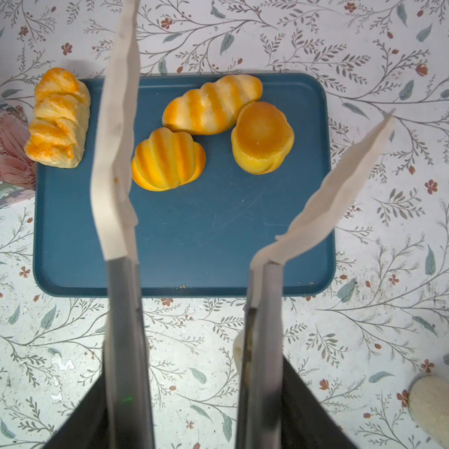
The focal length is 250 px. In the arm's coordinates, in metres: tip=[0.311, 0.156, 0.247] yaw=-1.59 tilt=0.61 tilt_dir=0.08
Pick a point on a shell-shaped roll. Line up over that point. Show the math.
Shell-shaped roll: at (168, 159)
Spot straight below the gripper: (210, 287)
Gap right in the image ≈ -0.045 m
Gap up in the image ≈ 0.138 m
Image right, in the arm's axes = (cos(yaw), sin(yaw)) = (cos(-1.59), sin(-1.59)) = (-0.019, -1.000)
Image up, in the arm's axes = (-sin(yaw), cos(yaw)) = (1.000, -0.019)
Move = gap right * image right + gap up * image up = -0.045 * (-0.019, -1.000) + 0.138 * (1.000, -0.019) = (0.139, 0.042) m
Goal = tip + move = (0.311, 0.156) + (0.139, 0.042) = (0.450, 0.198) m
Distance to move = sqrt(0.139^2 + 0.042^2) = 0.145 m
Lined up to begin with (within 0.02 m)? 0.145 >= 0.02, so no
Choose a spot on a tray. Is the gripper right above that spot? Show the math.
Tray: at (194, 240)
Spot straight below the gripper: (210, 287)
Gap right in the image ≈ -0.020 m
Gap up in the image ≈ 0.055 m
Image right, in the arm's axes = (cos(yaw), sin(yaw)) = (cos(-1.59), sin(-1.59)) = (-0.019, -1.000)
Image up, in the arm's axes = (-sin(yaw), cos(yaw)) = (1.000, -0.019)
Move = gap right * image right + gap up * image up = -0.020 * (-0.019, -1.000) + 0.055 * (1.000, -0.019) = (0.055, 0.019) m
Goal = tip + move = (0.311, 0.156) + (0.055, 0.019) = (0.366, 0.175) m
Distance to move = sqrt(0.055^2 + 0.019^2) = 0.058 m
Lined up (within 0.02 m)? 0.058 >= 0.02, so no
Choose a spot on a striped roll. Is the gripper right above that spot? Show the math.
Striped roll: at (213, 104)
Spot straight below the gripper: (210, 287)
Gap right in the image ≈ 0.006 m
Gap up in the image ≈ 0.205 m
Image right, in the arm's axes = (cos(yaw), sin(yaw)) = (cos(-1.59), sin(-1.59)) = (-0.019, -1.000)
Image up, in the arm's axes = (-sin(yaw), cos(yaw)) = (1.000, -0.019)
Move = gap right * image right + gap up * image up = 0.006 * (-0.019, -1.000) + 0.205 * (1.000, -0.019) = (0.205, -0.010) m
Goal = tip + move = (0.311, 0.156) + (0.205, -0.010) = (0.516, 0.146) m
Distance to move = sqrt(0.205^2 + (-0.010)^2) = 0.205 m
Lined up (within 0.02 m)? 0.205 >= 0.02, so no
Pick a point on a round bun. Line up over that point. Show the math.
Round bun: at (261, 137)
Spot straight below the gripper: (210, 287)
Gap right in the image ≈ 0.059 m
Gap up in the image ≈ 0.157 m
Image right, in the arm's axes = (cos(yaw), sin(yaw)) = (cos(-1.59), sin(-1.59)) = (-0.019, -1.000)
Image up, in the arm's axes = (-sin(yaw), cos(yaw)) = (1.000, -0.019)
Move = gap right * image right + gap up * image up = 0.059 * (-0.019, -1.000) + 0.157 * (1.000, -0.019) = (0.156, -0.062) m
Goal = tip + move = (0.311, 0.156) + (0.156, -0.062) = (0.467, 0.094) m
Distance to move = sqrt(0.156^2 + (-0.062)^2) = 0.168 m
Lined up to begin with (within 0.02 m)? 0.168 >= 0.02, so no
